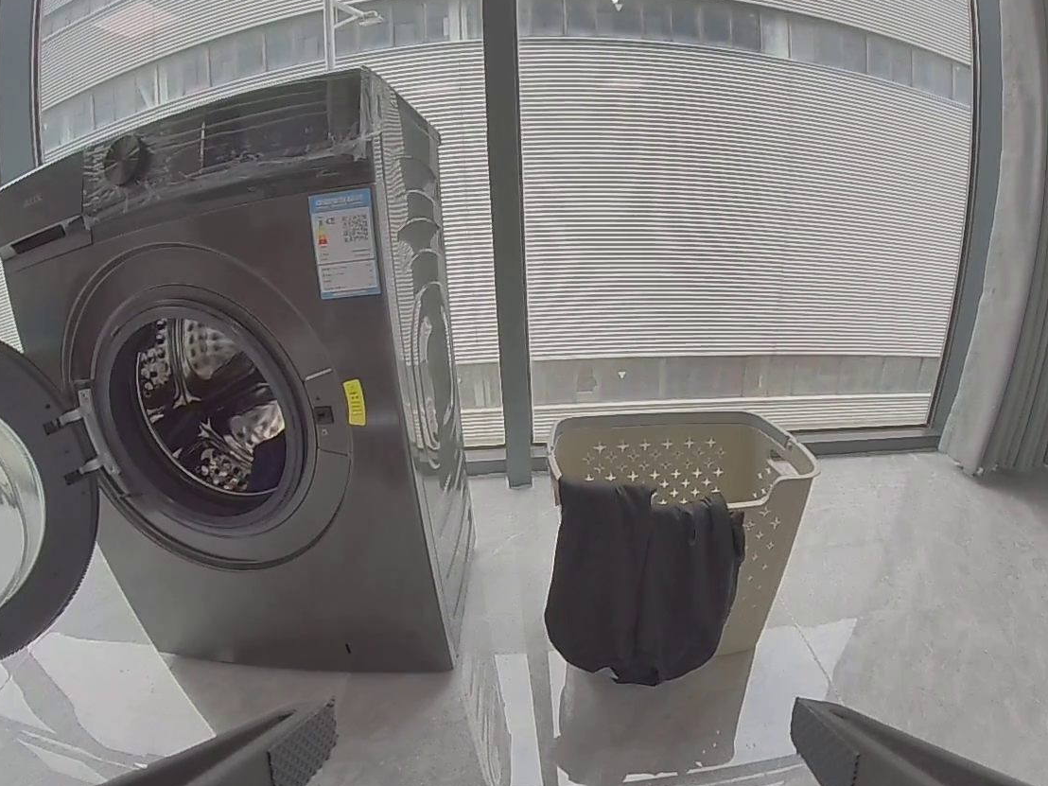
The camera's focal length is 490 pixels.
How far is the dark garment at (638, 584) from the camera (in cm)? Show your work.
True span ≈ 25.0 cm
Opposite edges: (551, 576), (736, 595)
Apparent span = √((736 − 551)² + (595 − 576)²) = 186 px
Distance from the camera = focal length × true span / apparent span = 490 × 25.0 / 186 = 65.9 cm
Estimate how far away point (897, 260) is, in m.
1.26
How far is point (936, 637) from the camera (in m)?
0.75
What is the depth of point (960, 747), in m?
0.54
